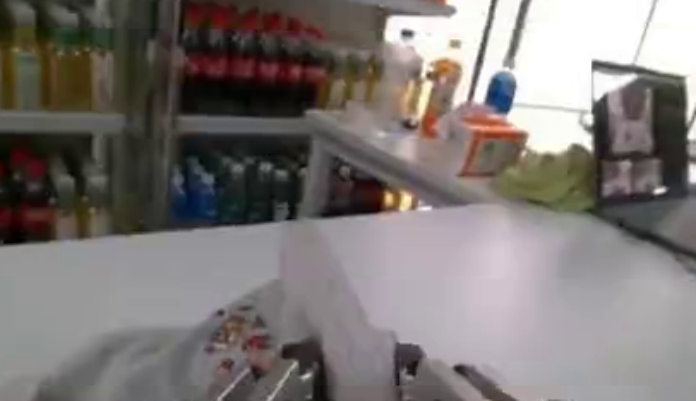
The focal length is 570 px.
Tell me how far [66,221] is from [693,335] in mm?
1152

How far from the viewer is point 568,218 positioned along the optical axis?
0.897 meters

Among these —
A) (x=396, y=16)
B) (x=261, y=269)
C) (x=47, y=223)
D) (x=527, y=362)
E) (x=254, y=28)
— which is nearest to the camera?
(x=527, y=362)

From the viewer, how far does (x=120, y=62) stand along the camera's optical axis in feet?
3.898

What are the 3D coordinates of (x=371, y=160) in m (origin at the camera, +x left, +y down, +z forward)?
(-0.046, -0.082, 1.169)

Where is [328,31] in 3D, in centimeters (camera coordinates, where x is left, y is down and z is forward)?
(6.8, -55.5, 187.4)

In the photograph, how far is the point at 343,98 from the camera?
157.4 centimetres

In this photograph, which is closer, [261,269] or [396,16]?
[261,269]

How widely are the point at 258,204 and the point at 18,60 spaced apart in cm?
65.8

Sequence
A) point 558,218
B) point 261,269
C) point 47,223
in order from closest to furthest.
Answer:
point 261,269 → point 558,218 → point 47,223

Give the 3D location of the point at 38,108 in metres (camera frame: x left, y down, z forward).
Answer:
(0.627, -0.186, 1.115)

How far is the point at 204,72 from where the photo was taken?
1.313 metres

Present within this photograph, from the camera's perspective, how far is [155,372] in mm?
327

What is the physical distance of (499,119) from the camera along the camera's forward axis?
1.111m

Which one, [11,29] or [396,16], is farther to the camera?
[396,16]

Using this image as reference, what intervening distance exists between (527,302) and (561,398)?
15.8 centimetres

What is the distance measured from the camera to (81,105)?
3.823 feet

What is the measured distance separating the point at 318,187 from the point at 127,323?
0.982m

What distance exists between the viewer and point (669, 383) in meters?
0.484

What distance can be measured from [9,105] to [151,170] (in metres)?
0.299

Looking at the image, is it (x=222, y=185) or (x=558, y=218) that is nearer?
(x=558, y=218)

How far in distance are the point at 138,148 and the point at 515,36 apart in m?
2.116

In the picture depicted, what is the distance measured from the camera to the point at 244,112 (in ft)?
4.634
